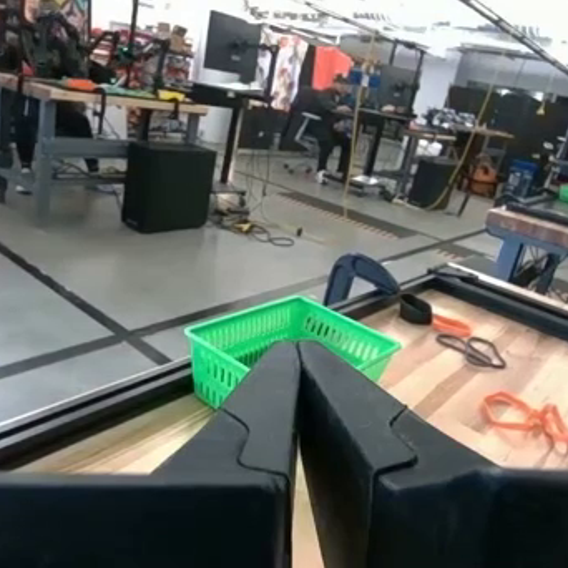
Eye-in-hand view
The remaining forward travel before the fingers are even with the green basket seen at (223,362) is 0.242m.
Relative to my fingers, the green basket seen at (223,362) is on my left.
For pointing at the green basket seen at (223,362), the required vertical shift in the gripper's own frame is down.
